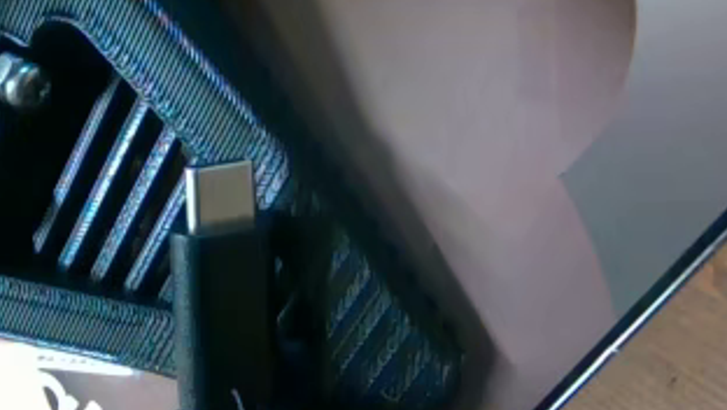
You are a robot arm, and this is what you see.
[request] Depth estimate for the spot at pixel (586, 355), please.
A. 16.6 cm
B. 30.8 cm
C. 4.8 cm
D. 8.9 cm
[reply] D. 8.9 cm
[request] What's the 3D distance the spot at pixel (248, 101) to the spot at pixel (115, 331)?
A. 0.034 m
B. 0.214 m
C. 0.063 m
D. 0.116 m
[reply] A. 0.034 m
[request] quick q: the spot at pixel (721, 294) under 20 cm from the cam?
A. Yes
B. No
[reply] B. No
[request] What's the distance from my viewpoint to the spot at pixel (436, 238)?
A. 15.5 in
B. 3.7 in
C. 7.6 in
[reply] B. 3.7 in
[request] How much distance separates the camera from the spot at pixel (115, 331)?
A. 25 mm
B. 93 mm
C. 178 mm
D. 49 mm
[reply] B. 93 mm
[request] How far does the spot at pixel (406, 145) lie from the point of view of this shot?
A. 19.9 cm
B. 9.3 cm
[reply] B. 9.3 cm
